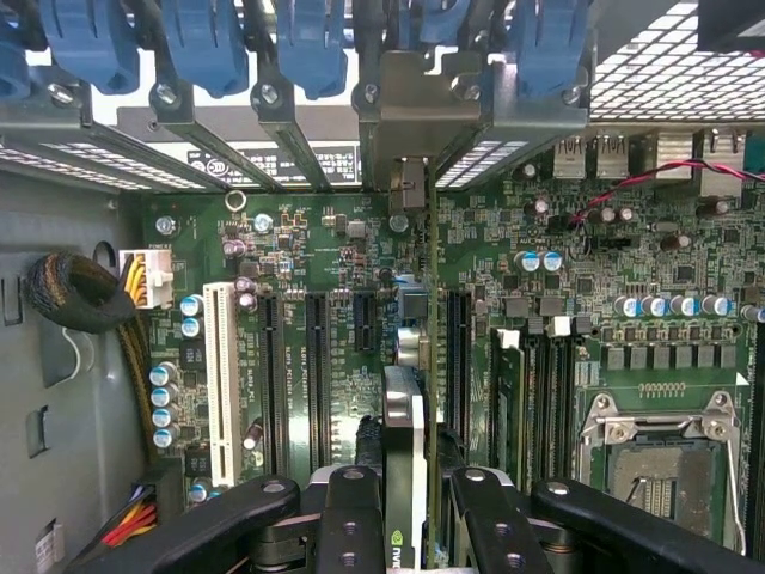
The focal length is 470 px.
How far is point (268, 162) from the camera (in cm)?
18.8
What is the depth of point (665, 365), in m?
0.21
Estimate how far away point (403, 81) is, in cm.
9.2
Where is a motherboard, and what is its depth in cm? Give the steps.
Location: (599, 343)
Endpoints: (149, 321), (755, 366)
Span in pixels = sqrt((755 - 149)^2 + (366 - 321)^2) = 608 px
Physical span ≈ 27.5 cm
Distance = focal length * physical span / span in pixels = 470 * 27.5 / 608 = 21.3 cm
